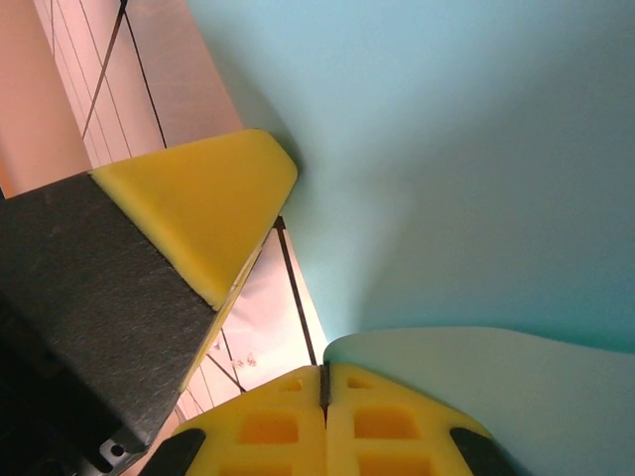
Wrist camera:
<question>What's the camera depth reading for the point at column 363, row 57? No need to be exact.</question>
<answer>69mm.</answer>
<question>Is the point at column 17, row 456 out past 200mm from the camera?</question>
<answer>no</answer>
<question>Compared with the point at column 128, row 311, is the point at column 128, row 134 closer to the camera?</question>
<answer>no</answer>
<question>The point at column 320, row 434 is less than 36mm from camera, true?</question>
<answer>no</answer>
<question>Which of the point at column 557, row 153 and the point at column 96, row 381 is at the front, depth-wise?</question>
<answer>Should be the point at column 557, row 153.</answer>
